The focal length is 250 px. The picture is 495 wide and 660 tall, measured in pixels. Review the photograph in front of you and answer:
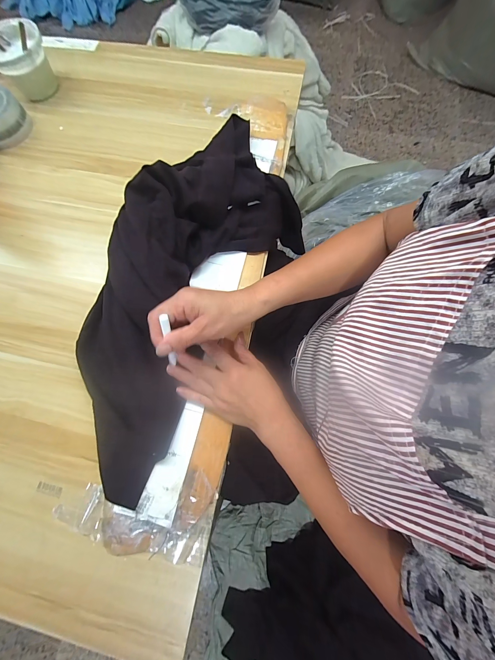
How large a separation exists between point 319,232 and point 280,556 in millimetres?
1103

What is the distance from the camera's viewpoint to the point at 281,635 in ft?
2.587

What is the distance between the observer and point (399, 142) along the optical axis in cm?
133.2

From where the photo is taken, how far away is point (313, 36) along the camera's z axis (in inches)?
65.48

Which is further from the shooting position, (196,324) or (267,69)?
(267,69)

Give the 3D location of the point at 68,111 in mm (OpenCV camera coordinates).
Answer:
(-355, -430, 495)

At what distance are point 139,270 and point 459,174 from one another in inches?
14.33

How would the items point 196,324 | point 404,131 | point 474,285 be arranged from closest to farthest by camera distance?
1. point 474,285
2. point 196,324
3. point 404,131

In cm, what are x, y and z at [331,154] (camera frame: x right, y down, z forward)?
(40.6, -85.2, 124.8)

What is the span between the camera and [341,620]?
717 millimetres

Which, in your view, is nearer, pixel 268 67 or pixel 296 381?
pixel 296 381

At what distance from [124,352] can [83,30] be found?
231.7 cm

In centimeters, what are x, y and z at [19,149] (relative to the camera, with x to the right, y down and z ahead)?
(-43.2, -33.9, 47.0)

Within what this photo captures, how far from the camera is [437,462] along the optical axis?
16.7 centimetres

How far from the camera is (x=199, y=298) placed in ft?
0.914

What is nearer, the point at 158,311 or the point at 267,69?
the point at 158,311

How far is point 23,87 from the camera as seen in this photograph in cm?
48.7

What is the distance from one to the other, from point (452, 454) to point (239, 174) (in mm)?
420

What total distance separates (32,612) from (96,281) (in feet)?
1.405

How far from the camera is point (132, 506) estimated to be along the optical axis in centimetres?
30.7

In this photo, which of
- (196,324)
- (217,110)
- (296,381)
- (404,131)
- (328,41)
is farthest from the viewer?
(328,41)

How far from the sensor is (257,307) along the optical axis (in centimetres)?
29.7

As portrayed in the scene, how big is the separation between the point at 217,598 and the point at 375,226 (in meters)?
1.187
